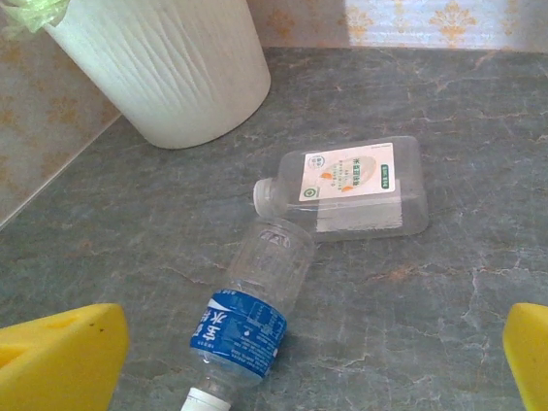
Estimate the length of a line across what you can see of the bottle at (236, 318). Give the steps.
Physical size ≈ 6.1 cm
Edges: (208, 305), (280, 340)
Size in the image = sqrt((280 - 208)^2 + (340 - 305)^2) = 80 px
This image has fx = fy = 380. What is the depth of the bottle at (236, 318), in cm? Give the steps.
Distance from the camera = focal length * physical size / size in the image = 380 * 6.1 / 80 = 29.0 cm
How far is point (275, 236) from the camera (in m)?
0.318
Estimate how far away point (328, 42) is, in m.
0.620
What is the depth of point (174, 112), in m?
0.482
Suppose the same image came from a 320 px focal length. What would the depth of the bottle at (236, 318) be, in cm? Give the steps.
Distance from the camera = focal length * physical size / size in the image = 320 * 6.1 / 80 = 24.4 cm
